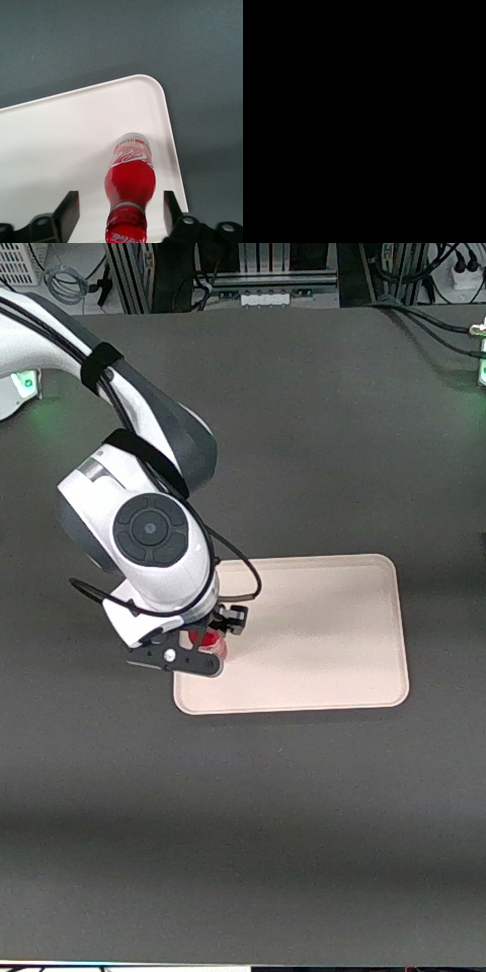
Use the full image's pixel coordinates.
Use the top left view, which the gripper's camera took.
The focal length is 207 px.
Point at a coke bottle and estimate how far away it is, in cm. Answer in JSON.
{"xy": [129, 184], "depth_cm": 17.0}
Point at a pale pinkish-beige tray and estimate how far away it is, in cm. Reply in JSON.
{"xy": [38, 144], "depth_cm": 31.0}
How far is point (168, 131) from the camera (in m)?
0.304
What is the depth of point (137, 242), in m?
0.127
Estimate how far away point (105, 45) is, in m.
0.284
